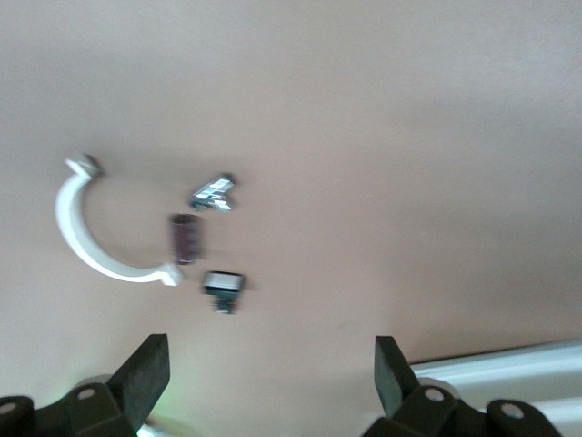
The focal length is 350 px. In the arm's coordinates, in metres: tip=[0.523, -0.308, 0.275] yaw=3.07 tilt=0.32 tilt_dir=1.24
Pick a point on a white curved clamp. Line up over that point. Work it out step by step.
White curved clamp: pixel (90, 240)
Where the gripper would land: (304, 183)
Gap right in the picture ~ -0.295 m
Gap up in the picture ~ -0.085 m
Picture right, in the arm's axes = (cos(yaw), sin(yaw)) = (cos(3.07), sin(3.07)) = (-0.997, 0.072)
Picture up, in the arm's axes = (-sin(yaw), cos(yaw)) = (-0.072, -0.997)
Move = gap right * picture right + gap up * picture up = -0.295 * (-0.997, 0.072) + (-0.085) * (-0.072, -0.997) = (0.300, 0.064) m
New position = tip + move = (0.523, -0.308) + (0.300, 0.064) = (0.823, -0.244) m
Length of the move = sqrt(0.300**2 + 0.064**2) = 0.307 m
Lined up already (within 0.02 m)? 0.307 >= 0.02, so no
